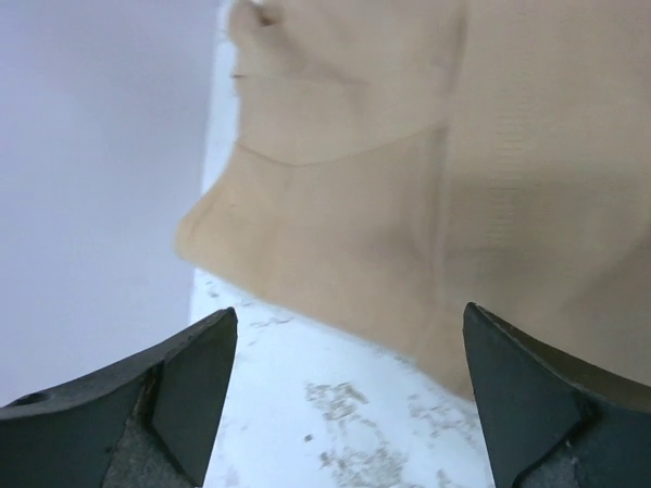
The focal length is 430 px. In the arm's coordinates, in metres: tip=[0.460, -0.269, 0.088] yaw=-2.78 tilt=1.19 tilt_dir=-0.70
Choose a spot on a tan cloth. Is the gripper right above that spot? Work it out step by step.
Tan cloth: at (440, 154)
Spot straight below the gripper: (458, 309)
Gap right in the picture ≈ -0.007 m
Gap up in the picture ≈ 0.071 m
Picture right, in the arm's axes = (cos(yaw), sin(yaw)) = (cos(-2.78), sin(-2.78)) = (-0.935, -0.354)
Picture up, in the arm's axes = (-sin(yaw), cos(yaw)) = (0.354, -0.935)
Move = gap right × picture right + gap up × picture up = -0.007 × (-0.935, -0.354) + 0.071 × (0.354, -0.935) = (0.032, -0.064) m
Goal = tip + move = (0.460, -0.269) + (0.032, -0.064) = (0.492, -0.333) m
Length of the move = √(0.032² + (-0.064)²) = 0.072 m
Lined up (within 0.02 m)? 0.072 ≥ 0.02, so no
